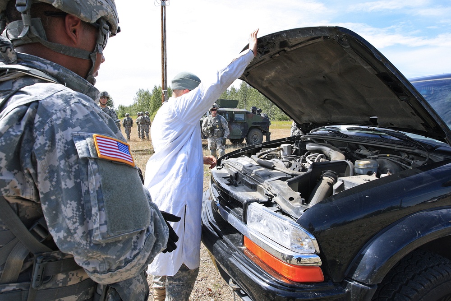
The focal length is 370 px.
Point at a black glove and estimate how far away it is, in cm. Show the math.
Position in the image: (171, 231)
Endpoints: (169, 213), (171, 251)
Size in pixels = √((171 - 169)² + (251 - 213)²) = 38 px
Actual size ≈ 14.5 cm
Depth = focal length · actual size / size in pixels = 370 · 14.5 / 38 = 141.2 cm
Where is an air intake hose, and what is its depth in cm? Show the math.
Position in the image: (323, 187)
Endpoints: (311, 204), (334, 172)
Size in pixels = √((334 - 311)² + (204 - 172)²) = 39 px
Actual size ≈ 20.7 cm
Depth = focal length · actual size / size in pixels = 370 · 20.7 / 39 = 196.4 cm
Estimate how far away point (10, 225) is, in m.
1.086
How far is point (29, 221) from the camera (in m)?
1.124
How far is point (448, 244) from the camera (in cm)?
180.3
